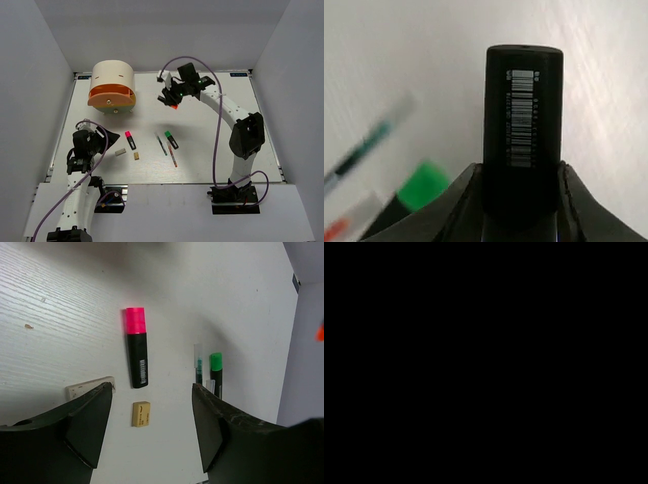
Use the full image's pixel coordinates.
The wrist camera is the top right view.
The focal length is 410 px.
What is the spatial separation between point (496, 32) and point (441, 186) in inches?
4.87

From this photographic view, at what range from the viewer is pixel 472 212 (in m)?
0.10

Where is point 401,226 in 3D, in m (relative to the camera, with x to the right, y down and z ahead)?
(-0.018, 0.023, 0.092)

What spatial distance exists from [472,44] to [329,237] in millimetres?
185

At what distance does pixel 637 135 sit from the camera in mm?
304

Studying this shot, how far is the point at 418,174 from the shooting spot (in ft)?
1.02

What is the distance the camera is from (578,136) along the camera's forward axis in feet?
1.01

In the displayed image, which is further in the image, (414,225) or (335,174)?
(335,174)

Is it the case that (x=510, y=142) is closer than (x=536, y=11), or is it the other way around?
(x=510, y=142)

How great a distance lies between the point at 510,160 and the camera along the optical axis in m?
0.13

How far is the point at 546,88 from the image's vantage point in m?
0.13

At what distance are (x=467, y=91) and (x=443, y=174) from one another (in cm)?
6.6

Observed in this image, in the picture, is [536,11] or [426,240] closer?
[426,240]

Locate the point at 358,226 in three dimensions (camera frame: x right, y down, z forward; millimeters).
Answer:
(-97, 82, 328)

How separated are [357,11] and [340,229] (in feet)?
0.55

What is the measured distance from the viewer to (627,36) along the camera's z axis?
0.30 m

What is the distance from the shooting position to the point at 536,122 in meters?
0.13
